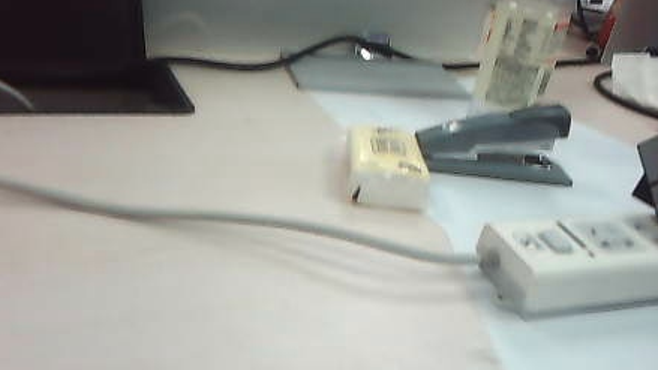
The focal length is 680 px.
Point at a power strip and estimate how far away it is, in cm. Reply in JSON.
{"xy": [547, 265], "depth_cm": 37.7}
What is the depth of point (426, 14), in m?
0.756
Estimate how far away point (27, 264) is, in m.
0.355
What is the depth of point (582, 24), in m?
1.018
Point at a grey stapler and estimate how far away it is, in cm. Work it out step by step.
Position in the image: (504, 146)
Opposite edges: (492, 112), (494, 177)
Span in pixels = √((494 − 492)² + (177 − 112)²) = 65 px
True span ≈ 5.0 cm
Depth = focal length × true span / span in pixels = 680 × 5.0 / 65 = 52.3 cm
